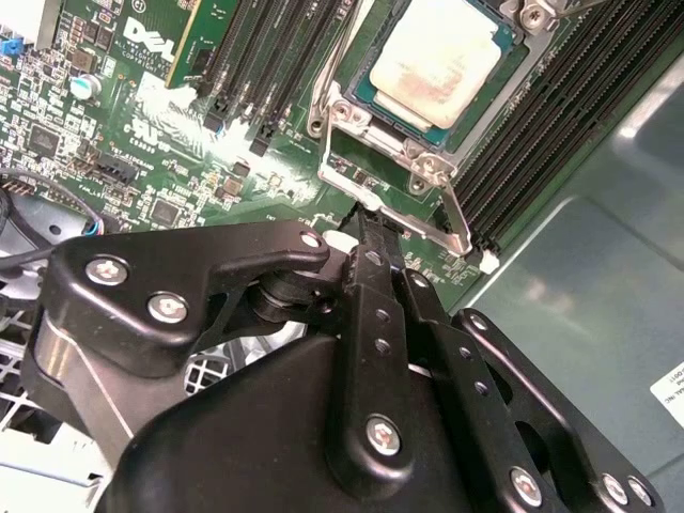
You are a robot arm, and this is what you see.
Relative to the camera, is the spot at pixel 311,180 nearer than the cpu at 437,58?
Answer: no
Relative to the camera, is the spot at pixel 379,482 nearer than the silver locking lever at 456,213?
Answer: yes
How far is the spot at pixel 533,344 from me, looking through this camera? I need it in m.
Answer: Close to 0.186 m.
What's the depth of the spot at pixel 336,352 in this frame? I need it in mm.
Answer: Approximately 83 mm.
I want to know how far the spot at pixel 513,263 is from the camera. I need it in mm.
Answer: The spot at pixel 513,263 sits about 219 mm away.
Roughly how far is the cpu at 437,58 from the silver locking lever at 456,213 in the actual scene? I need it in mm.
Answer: About 68 mm.
